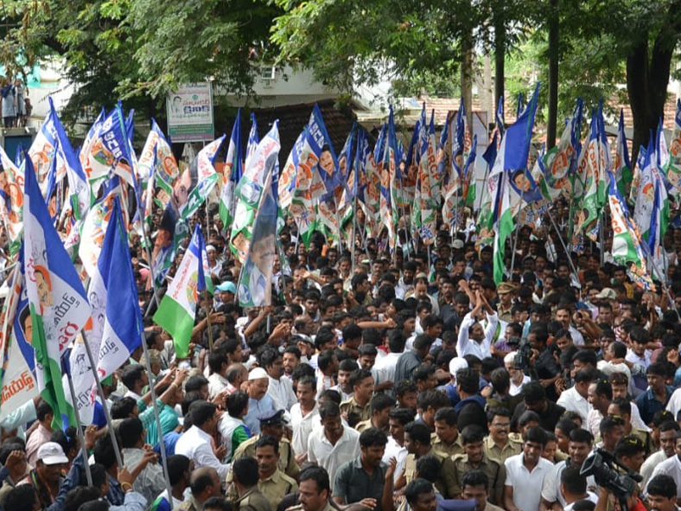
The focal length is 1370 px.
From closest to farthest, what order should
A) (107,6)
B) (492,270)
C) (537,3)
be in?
(492,270), (537,3), (107,6)

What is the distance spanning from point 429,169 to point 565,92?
11.5 m

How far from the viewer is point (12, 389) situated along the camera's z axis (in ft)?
25.0

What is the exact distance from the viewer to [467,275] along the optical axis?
15.3 metres

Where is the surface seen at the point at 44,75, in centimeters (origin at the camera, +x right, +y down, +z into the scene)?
(-843, -511, 3976)

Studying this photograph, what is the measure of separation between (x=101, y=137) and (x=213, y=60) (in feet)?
24.4

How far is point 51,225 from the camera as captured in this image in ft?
25.9

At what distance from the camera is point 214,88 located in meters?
26.7

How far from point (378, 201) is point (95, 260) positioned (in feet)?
20.3

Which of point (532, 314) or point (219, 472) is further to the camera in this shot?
point (532, 314)

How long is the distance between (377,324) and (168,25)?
35.0ft

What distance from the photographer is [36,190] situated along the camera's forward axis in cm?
788

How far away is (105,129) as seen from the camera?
1558 centimetres

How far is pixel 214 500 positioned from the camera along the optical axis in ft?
22.0

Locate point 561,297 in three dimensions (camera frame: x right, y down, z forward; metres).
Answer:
(2.00, 0.38, 12.34)

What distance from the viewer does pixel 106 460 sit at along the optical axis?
25.2ft

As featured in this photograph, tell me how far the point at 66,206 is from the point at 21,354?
29.0 feet

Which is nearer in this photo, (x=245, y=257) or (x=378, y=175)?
(x=245, y=257)

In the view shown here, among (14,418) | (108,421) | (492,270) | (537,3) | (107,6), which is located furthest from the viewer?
(107,6)

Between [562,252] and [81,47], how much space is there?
1221 centimetres

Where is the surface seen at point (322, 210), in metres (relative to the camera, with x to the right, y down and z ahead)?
(-0.21, -0.54, 16.61)

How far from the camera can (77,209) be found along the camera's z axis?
48.7ft
